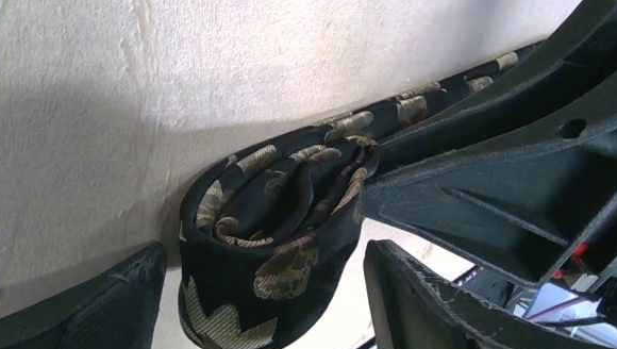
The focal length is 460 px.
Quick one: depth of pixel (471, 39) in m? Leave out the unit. 0.250
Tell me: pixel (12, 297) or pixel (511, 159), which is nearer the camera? pixel (12, 297)
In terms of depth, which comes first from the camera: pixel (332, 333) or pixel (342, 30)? pixel (342, 30)
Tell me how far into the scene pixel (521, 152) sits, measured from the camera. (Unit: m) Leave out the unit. 0.156
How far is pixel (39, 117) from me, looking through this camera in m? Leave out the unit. 0.109
